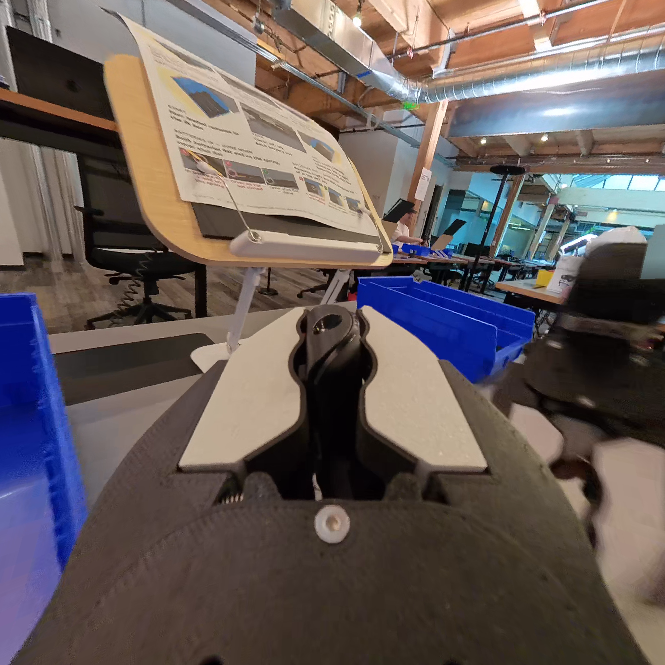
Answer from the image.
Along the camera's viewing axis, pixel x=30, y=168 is 283.6 centimeters out.
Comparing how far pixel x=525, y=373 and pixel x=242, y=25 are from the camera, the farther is pixel x=242, y=25.
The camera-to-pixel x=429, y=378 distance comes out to 8.5 centimeters.
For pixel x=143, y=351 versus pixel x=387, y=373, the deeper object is pixel x=143, y=351.
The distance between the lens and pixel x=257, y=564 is 4.4 centimeters.
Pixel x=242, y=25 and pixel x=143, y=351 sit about 522.5 centimeters from each other.
